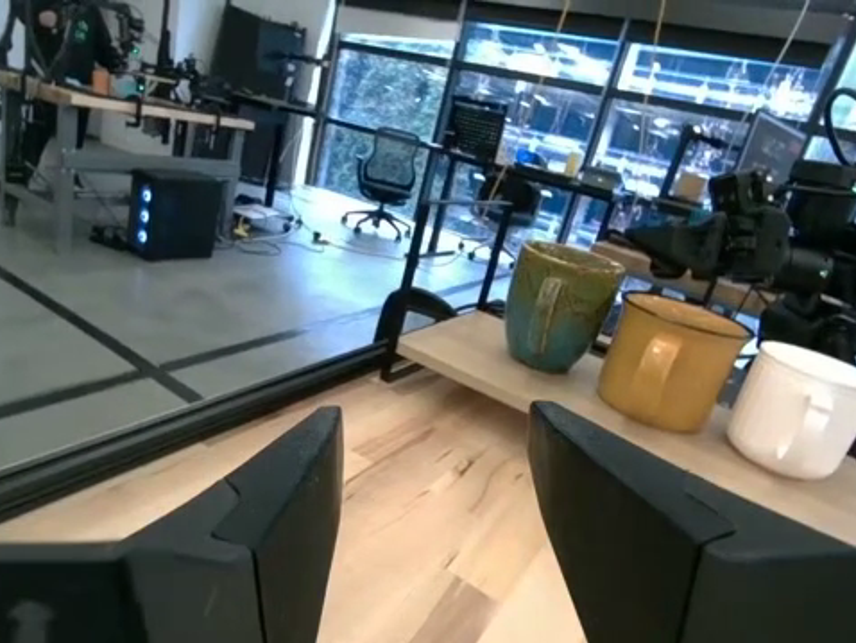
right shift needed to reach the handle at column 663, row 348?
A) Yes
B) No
A)
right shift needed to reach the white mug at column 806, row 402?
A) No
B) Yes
B)
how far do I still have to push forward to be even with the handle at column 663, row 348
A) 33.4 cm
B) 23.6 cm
A)
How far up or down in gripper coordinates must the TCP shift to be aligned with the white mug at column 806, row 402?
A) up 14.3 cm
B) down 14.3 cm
B)
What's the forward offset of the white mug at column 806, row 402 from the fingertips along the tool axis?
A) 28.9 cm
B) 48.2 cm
A)
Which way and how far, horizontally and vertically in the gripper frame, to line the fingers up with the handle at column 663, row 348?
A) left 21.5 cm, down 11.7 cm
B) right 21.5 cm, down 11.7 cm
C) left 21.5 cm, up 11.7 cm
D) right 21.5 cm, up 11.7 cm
B)
